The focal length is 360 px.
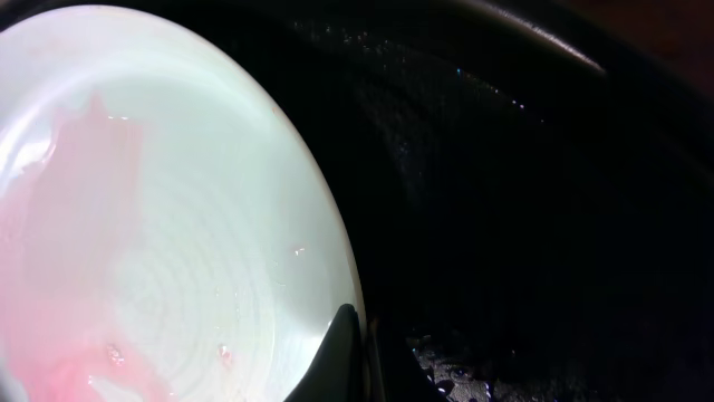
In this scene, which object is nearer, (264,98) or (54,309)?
(264,98)

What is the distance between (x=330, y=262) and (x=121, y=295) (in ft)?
0.28

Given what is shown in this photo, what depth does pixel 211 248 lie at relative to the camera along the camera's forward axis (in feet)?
0.40

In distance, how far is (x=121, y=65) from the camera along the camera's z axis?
0.413 feet

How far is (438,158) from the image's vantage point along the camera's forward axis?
10.1cm

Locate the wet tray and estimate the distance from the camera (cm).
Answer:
(536,201), 9.4 cm

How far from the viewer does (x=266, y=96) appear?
11.4 centimetres

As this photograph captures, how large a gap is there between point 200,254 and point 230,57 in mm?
66

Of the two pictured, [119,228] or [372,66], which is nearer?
[372,66]

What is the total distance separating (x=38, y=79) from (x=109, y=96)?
31 mm

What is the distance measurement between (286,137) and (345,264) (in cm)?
4.2

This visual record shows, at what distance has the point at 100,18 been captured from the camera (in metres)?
0.12

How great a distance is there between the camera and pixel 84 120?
0.14 meters

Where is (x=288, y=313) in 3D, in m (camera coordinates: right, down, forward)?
(-0.020, 0.036, 0.113)

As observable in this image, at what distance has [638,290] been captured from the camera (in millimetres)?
88

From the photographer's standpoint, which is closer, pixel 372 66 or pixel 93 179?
pixel 372 66

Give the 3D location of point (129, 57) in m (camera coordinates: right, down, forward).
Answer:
(-0.077, -0.049, 0.123)

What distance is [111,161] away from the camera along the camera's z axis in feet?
0.43
